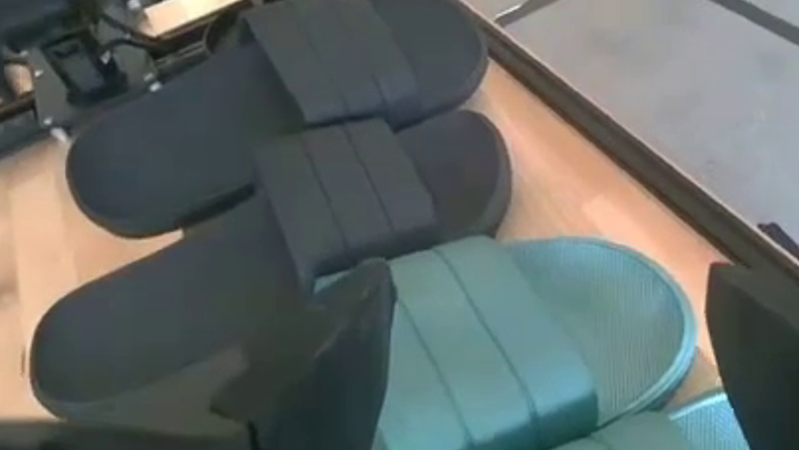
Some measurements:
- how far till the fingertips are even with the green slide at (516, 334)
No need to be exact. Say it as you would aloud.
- ten centimetres
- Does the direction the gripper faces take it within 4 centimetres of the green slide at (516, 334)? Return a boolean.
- false
